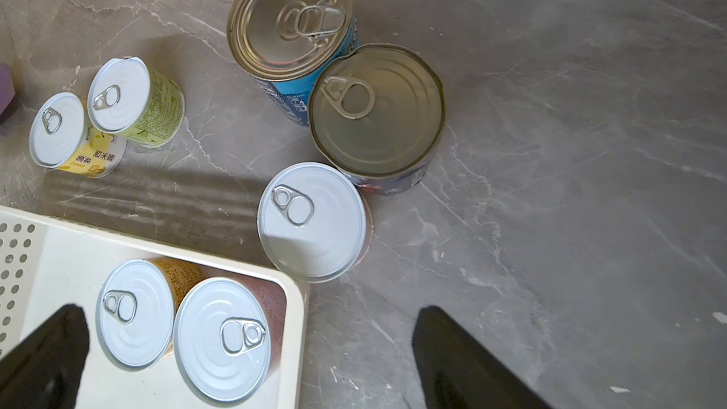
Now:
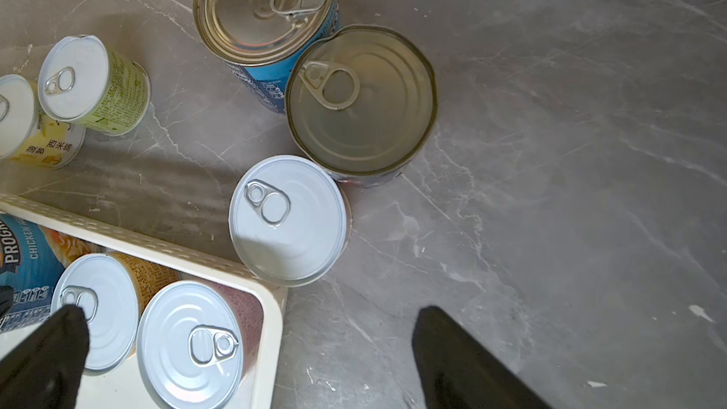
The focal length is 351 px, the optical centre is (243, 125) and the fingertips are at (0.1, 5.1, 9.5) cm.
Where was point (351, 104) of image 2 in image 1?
[367, 113]
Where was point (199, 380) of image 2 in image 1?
[230, 369]
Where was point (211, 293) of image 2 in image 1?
[239, 288]
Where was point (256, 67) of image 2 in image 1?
[282, 82]
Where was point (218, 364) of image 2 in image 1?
[247, 353]
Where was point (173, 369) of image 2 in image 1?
[206, 359]
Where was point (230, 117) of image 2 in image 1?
[257, 129]
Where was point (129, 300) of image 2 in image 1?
[165, 300]
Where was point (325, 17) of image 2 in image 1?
[344, 37]
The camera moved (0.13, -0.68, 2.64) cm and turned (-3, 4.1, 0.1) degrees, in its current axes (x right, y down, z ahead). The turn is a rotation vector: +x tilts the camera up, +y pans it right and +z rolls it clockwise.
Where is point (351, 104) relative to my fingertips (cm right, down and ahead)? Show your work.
Match in image 1: (367, 113)
Lens distortion: small
Corrected for the turn = (367, 113) rotated by (3, -4.1, -0.1) degrees = (340, 95)
Disparity in x = 340 - 351 = -11 px
Pixels from centre = 340 - 243 = 97 px
Depth = (focal length · move right - pixels from centre · move ahead) / disparity = (351 · 0.13 - 97 · 2.64) / (-11) = (45.63 - 256.08) / (-11) = -210.45 / (-11) = 19.1 cm
Right of the camera = (x - centre x) · depth / focal length = (351 - 243) · 19.1 / 351 = 5.9 cm
Down from the camera = (y - centre y) · depth / focal length = (104 - 125) · 19.1 / 351 = -1.1 cm
Offset = (right, down, depth) - fingertips = (5.9, -1.1, 19.1) - (0.1, 5.1, 9.5) = (5.8, -6.2, 9.6) cm
If I closed now, would that point be between the fingertips? no
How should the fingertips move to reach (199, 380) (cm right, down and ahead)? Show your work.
Match in image 1: (230, 369)
Lens distortion: small
Corrected for the turn = (230, 369) rotated by (3, -4.1, -0.1) degrees = (206, 344)
Disparity in y = 344 - 380 = -36 px
Pixels from centre = 344 - 125 = 219 px
Depth = (focal length · move down - pixels from centre · move ahead) / disparity = (351 · (-0.68) - 219 · 2.64) / (-36) = (-238.68 - 578.16) / (-36) = -816.84 / (-36) = 22.7 cm
Right of the camera ≈ -2.9 cm
Down from the camera ≈ 15.4 cm
Offset = (right, down, depth) - fingertips = (-2.9, 15.4, 22.7) - (0.1, 5.1, 9.5) = (-3.0, 10.3, 13.2) cm
If I closed now, would that point be between the fingertips? no
